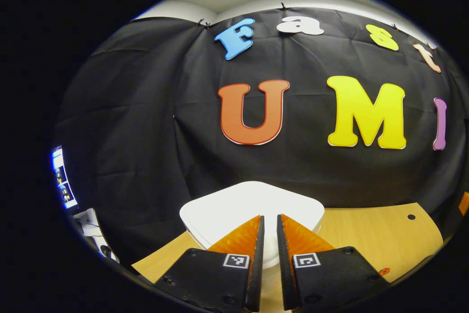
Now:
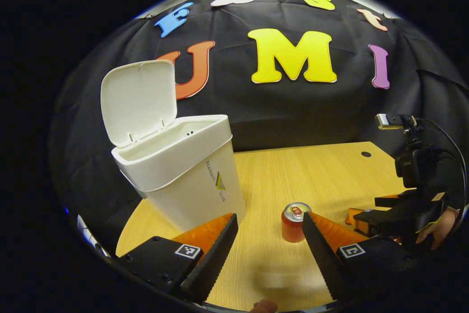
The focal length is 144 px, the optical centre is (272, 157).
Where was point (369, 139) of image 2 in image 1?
[417, 200]
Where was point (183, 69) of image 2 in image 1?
[253, 110]
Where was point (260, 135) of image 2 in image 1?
[322, 195]
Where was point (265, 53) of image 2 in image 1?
[345, 110]
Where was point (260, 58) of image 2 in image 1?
[339, 116]
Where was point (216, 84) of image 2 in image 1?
[288, 134]
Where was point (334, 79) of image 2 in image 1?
[403, 146]
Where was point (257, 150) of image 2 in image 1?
hidden
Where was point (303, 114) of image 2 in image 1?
[368, 179]
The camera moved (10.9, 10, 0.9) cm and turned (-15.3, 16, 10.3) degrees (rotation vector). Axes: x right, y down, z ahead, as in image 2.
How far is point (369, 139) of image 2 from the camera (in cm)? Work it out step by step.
Same point in image 1: (417, 200)
Lens distortion: too large to triangulate
Depth ≈ 64.8 cm
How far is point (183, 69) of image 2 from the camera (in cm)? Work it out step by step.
Same point in image 1: (253, 110)
Lens distortion: too large to triangulate
Depth ≈ 38.8 cm
